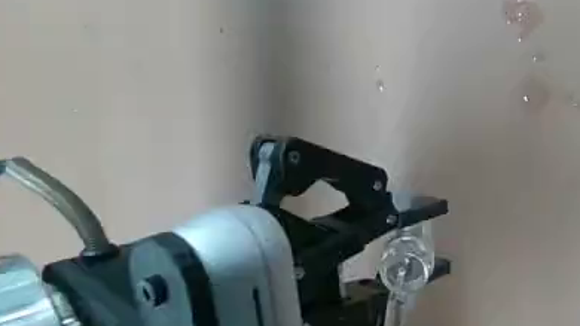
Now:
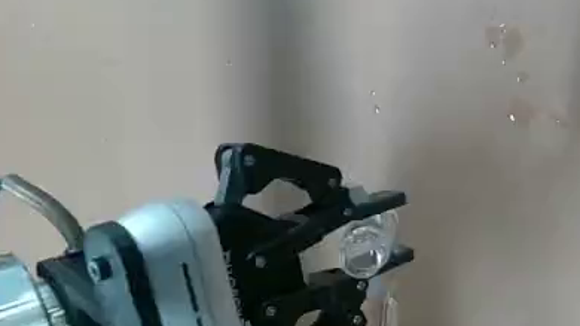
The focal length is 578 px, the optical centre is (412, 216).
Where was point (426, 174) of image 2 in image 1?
[435, 160]
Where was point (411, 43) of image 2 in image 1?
[425, 22]
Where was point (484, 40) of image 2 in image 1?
[504, 21]
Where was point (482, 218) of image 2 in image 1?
[494, 207]
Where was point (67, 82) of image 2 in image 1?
[47, 53]
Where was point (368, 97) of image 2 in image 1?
[376, 77]
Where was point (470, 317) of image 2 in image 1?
[476, 311]
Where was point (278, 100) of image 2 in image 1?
[279, 78]
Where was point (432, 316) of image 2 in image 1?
[435, 308]
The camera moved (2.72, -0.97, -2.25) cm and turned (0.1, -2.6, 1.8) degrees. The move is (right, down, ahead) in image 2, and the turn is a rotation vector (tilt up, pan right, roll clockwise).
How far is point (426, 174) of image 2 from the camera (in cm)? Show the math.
Match in image 1: (435, 160)
Lens distortion: small
Corrected for the turn = (435, 160) rotated by (-0.1, 2.6, -1.8) degrees = (460, 160)
Disparity in x = 460 - 426 = 34 px
Pixels from centre = 460 - 412 = 48 px
Depth = (focal length * move right - pixels from centre * move ahead) / disparity = (578 * 2.72 - 48 * (-2.25)) / 34 = (1572.16 - (-108)) / 34 = 1680.16 / 34 = 49.4 cm
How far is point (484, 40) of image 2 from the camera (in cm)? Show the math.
Match in image 1: (504, 21)
Lens distortion: small
Corrected for the turn = (504, 21) rotated by (-0.1, 2.6, -1.8) degrees = (525, 17)
Disparity in x = 525 - 484 = 41 px
Pixels from centre = 525 - 412 = 113 px
Depth = (focal length * move right - pixels from centre * move ahead) / disparity = (578 * 2.72 - 113 * (-2.25)) / 41 = (1572.16 - (-254.25)) / 41 = 1826.41 / 41 = 44.5 cm
